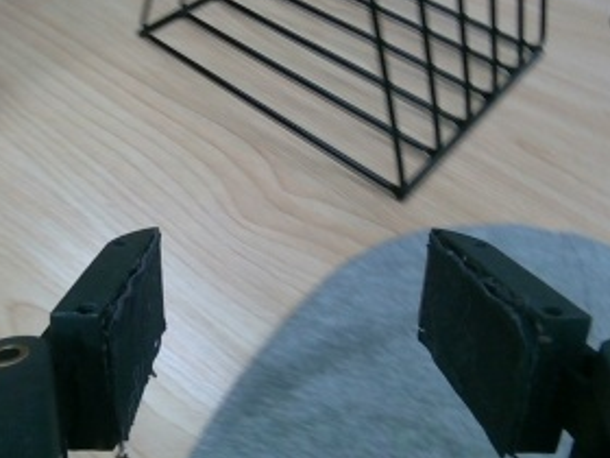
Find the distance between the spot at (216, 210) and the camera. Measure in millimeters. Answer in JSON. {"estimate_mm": 214}
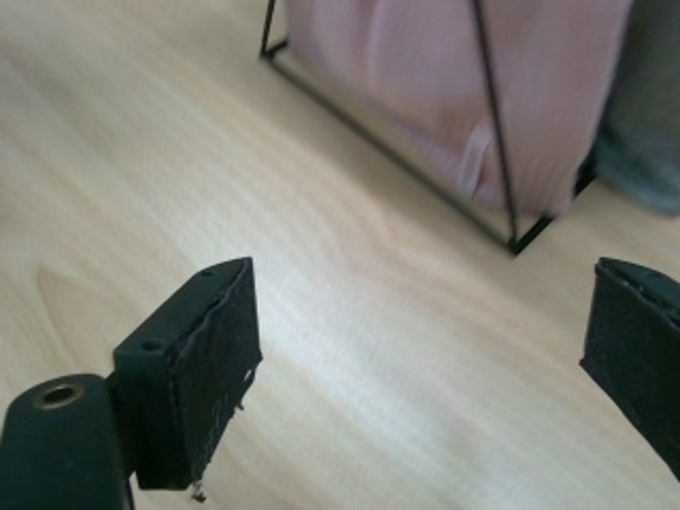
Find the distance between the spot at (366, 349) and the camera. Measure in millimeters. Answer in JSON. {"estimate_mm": 189}
